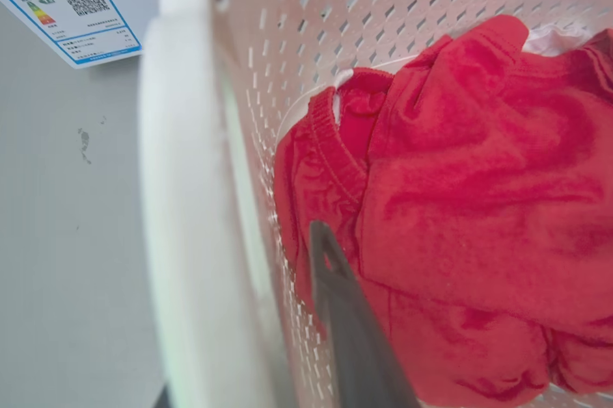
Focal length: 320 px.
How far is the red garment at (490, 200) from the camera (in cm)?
19.7
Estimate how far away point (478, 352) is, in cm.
17.5
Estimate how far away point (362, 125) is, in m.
0.228
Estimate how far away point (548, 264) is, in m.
0.165
